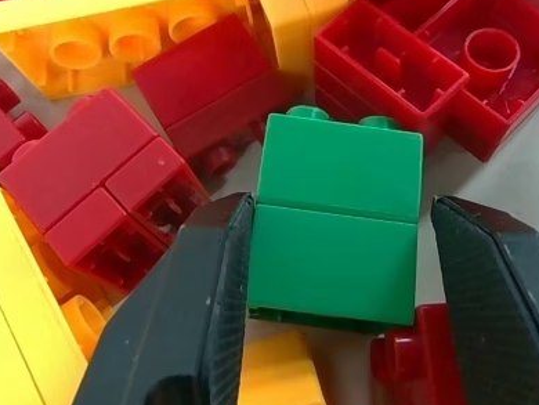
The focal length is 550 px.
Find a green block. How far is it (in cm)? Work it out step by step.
Position in the image: (335, 267)
Edges: (327, 319), (340, 214)
Size in pixels = √((340 − 327)² + (319 − 214)²) = 106 px
True size ≈ 2.1 cm
Distance from the camera = focal length × true size / size in pixels = 550 × 2.1 / 106 = 10.9 cm
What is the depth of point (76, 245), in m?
0.105
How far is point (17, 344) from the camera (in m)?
0.098
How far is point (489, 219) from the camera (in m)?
0.094
